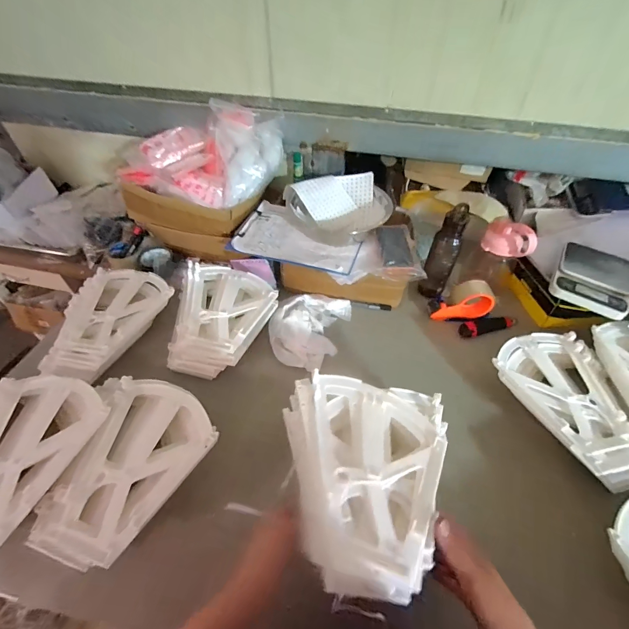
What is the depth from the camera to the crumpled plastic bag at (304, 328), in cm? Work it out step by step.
Edge pixels: (269, 320), (350, 319)
True span across the line of sight ≈ 19.0 cm
Span in pixels = sqrt((350 - 269)^2 + (320 - 319)^2) = 81 px
Focal length ≈ 320 px
Distance = focal length * true span / span in pixels = 320 * 19.0 / 81 = 75.1 cm
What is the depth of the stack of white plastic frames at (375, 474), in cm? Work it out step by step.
Edge pixels: (353, 377), (353, 598)
True span across the line of sight ≈ 31.6 cm
Span in pixels = 598 - 377 = 221 px
Distance = focal length * true span / span in pixels = 320 * 31.6 / 221 = 45.8 cm
